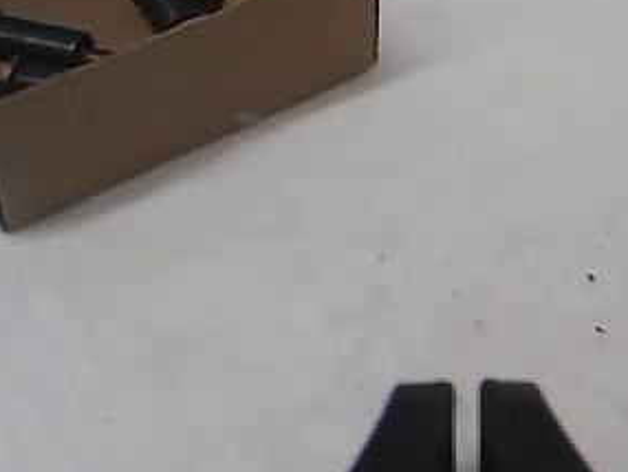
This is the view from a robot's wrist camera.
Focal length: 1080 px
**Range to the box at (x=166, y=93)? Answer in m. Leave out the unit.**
0.35

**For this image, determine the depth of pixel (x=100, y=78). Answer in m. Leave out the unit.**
0.33

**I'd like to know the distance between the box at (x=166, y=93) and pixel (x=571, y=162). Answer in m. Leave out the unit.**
0.14

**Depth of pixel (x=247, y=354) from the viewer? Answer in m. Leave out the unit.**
0.31

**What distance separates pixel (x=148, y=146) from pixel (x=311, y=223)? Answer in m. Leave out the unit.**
0.06

